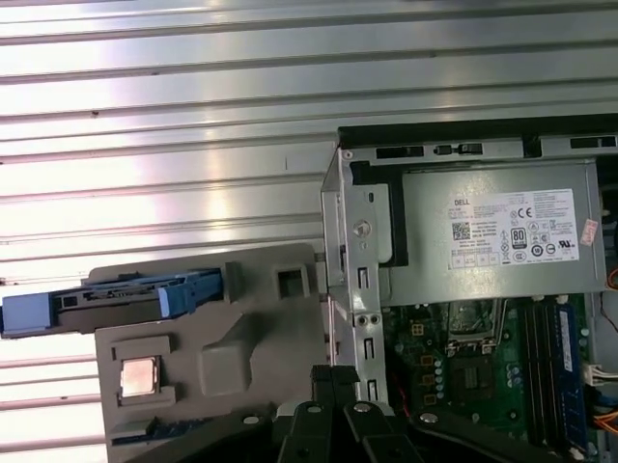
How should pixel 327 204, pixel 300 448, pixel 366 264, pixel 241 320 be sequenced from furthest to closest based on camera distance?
pixel 327 204 → pixel 241 320 → pixel 366 264 → pixel 300 448

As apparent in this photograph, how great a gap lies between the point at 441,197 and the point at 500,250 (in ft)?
0.153

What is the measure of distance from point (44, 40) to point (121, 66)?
0.082 metres

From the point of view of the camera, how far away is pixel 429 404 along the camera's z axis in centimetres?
35.5

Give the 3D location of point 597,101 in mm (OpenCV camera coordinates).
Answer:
(302, -140, 394)

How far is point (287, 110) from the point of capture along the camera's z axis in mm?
386

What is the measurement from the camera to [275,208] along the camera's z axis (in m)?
0.381

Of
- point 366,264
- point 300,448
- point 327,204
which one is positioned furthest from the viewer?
point 327,204

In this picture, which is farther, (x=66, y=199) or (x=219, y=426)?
(x=66, y=199)

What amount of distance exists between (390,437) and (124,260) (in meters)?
0.346

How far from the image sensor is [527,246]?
0.223 m

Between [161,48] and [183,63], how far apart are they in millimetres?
27

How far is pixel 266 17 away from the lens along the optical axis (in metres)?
0.390

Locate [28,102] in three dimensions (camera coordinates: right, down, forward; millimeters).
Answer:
(-280, -134, 382)

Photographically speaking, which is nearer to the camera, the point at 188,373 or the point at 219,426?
the point at 219,426

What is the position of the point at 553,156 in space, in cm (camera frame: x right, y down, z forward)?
(14.2, -4.5, 21.7)

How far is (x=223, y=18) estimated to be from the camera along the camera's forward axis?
38.9 centimetres

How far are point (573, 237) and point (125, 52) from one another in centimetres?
42.2

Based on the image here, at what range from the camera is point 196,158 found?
382 millimetres

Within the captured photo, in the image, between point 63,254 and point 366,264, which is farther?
point 63,254

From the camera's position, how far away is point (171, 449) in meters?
0.093

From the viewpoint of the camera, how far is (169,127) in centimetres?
38.3

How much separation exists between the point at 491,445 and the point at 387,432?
0.026 m
